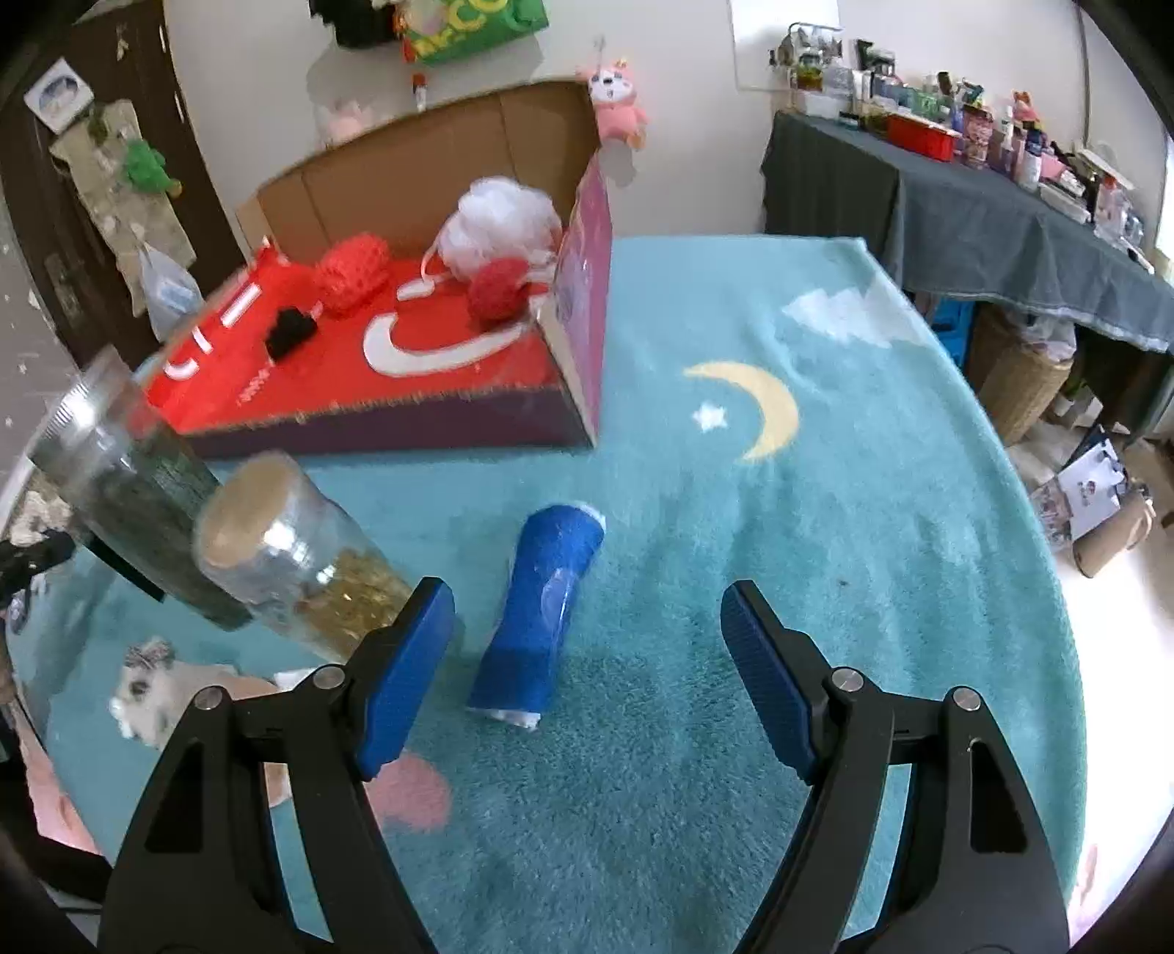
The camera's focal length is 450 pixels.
Question: Locate a blue roll with one point.
Answer: (547, 601)

